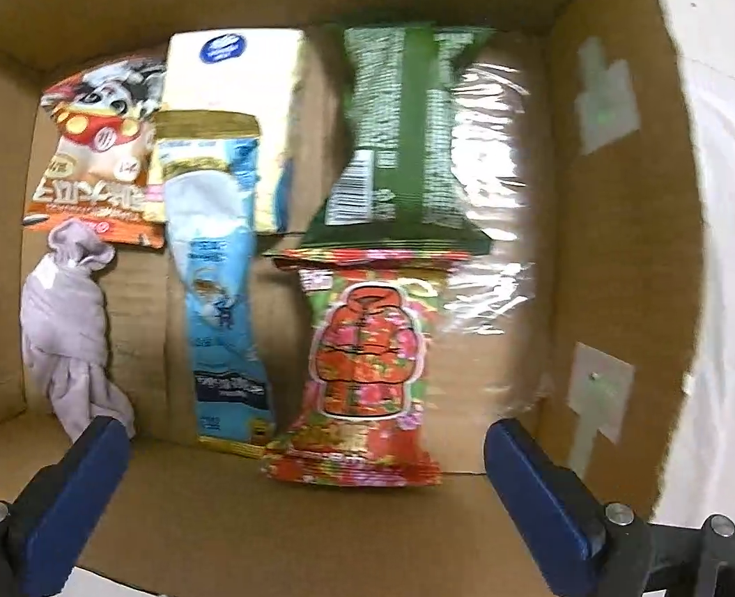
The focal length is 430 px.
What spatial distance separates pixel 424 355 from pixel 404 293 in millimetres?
31

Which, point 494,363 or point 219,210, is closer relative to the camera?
point 219,210

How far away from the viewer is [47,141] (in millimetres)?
219

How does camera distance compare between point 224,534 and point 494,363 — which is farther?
point 494,363

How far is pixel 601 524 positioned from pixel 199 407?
214mm

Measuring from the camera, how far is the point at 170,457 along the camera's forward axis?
219 mm

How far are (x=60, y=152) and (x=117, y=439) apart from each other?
0.19 metres

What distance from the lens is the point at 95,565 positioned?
0.12m

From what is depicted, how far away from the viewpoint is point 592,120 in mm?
174

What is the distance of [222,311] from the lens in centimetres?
18.7

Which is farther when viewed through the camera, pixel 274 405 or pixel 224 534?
pixel 274 405

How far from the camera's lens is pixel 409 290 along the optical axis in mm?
204

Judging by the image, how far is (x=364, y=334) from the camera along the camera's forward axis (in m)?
0.20

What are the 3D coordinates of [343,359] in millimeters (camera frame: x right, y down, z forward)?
(-11, 29, 203)

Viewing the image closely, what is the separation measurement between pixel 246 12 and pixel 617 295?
0.772 ft

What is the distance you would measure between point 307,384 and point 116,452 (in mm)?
115

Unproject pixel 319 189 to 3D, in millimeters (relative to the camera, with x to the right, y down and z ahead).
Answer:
(-24, -57, 217)

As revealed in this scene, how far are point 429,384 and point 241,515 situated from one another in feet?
0.39

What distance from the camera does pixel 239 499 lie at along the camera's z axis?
19.0 centimetres

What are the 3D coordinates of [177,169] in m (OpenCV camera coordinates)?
(-0.085, -0.059, 0.175)

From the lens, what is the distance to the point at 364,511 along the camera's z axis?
192 mm
